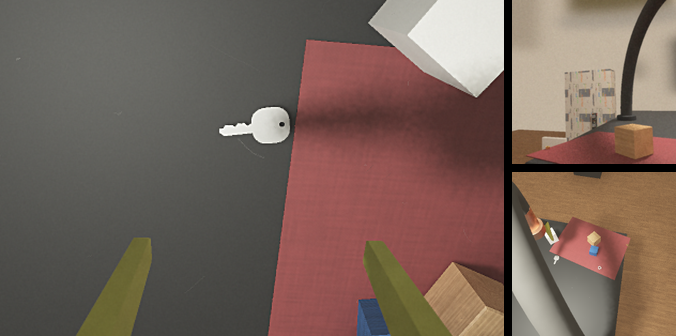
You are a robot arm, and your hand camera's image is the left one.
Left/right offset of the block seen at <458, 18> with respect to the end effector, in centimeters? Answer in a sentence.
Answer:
The side-to-side move that centers the gripper on the block seen at <458, 18> is 10.1cm right.
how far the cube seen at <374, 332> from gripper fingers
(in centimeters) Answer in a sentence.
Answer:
Distance from the claw tips to the cube seen at <374, 332> is estimated at 21.1cm.
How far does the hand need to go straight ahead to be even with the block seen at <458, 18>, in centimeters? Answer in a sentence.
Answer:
The gripper's remaining advance to be level with the block seen at <458, 18> is 7.2cm.
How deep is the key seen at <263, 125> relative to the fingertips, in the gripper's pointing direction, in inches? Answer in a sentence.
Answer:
Along where the gripper points, the separation between its tips and the key seen at <263, 125> is 5.5in.
